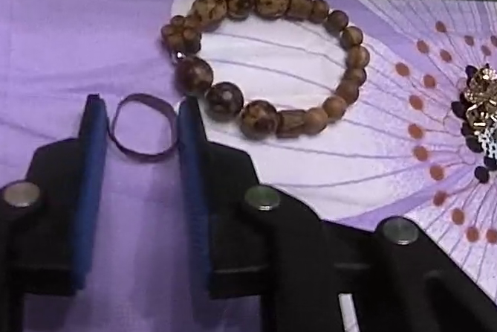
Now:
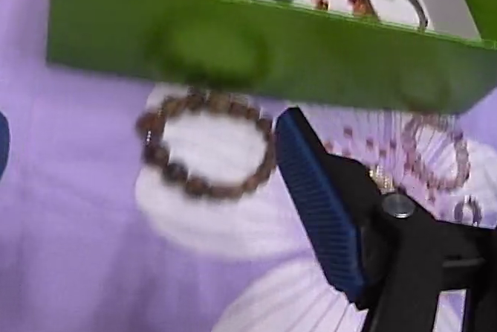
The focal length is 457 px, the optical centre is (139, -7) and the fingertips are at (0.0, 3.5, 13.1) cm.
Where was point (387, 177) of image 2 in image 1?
out of view
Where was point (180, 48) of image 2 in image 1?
out of view
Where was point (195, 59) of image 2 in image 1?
out of view
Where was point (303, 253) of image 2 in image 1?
[423, 195]
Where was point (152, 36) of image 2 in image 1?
out of view
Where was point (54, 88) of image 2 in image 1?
[41, 7]
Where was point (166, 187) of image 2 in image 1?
[215, 123]
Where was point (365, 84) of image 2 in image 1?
out of view
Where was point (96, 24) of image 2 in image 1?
out of view
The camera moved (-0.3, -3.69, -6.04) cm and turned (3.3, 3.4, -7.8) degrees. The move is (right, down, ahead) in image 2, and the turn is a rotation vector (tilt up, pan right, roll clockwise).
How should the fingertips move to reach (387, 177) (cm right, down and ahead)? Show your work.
In image 1: out of view, so can't triangulate
Depth ≈ 21.1 cm
Right of the camera ≈ 13.7 cm
Down from the camera ≈ 10.2 cm
From the fingertips = (right, down, depth) - fingertips = (13.7, 10.2, 21.1) - (0.0, 3.5, 13.1) = (13.7, 6.7, 8.0) cm
Would the fingertips close on that exact spot? no
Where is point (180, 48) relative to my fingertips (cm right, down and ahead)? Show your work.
In image 1: out of view, so can't triangulate
Depth ≈ 20.0 cm
Right of the camera = (x - centre x) * depth / focal length = (180 - 139) * 20.0 / 457 = 1.8 cm
Down from the camera = (y - centre y) * depth / focal length = (48 - (-7)) * 20.0 / 457 = 2.4 cm
From the fingertips = (right, down, depth) - fingertips = (1.8, 2.4, 20.0) - (0.0, 3.5, 13.1) = (1.8, -1.1, 6.9) cm
Would the fingertips close on that exact spot? no
